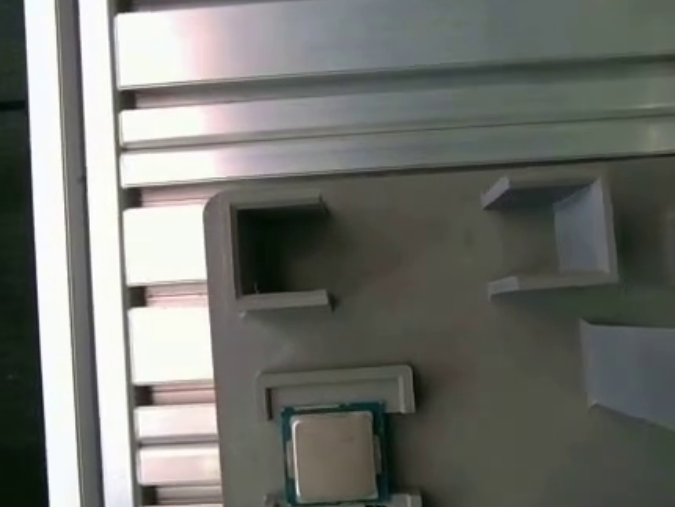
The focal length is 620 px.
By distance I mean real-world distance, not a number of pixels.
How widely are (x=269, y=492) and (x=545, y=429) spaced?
4.27 inches

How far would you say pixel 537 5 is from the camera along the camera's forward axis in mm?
255

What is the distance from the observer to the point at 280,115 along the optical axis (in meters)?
0.253

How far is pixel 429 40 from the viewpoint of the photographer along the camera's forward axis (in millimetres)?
254

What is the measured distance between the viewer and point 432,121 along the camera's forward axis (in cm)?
25.2

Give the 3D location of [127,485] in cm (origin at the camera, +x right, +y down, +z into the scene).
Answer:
(-8.4, 9.3, 24.0)

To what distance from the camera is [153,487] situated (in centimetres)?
24.2

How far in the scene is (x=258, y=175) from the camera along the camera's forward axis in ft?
0.822

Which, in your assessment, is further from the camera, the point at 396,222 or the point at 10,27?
the point at 10,27

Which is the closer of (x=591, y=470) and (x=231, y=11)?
(x=591, y=470)

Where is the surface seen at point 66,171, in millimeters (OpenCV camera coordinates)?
(-110, -33, 251)

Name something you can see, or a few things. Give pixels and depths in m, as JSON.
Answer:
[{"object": "grey fixture plate", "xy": [498, 435], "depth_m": 0.234}, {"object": "cpu", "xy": [332, 454], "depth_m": 0.220}]

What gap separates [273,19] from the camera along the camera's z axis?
0.256m

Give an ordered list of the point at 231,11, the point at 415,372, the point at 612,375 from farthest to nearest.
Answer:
the point at 231,11 → the point at 415,372 → the point at 612,375

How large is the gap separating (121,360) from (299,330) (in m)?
0.073

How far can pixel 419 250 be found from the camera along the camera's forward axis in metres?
0.240

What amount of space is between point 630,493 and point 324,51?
21.0 centimetres

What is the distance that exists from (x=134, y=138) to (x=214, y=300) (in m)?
0.074
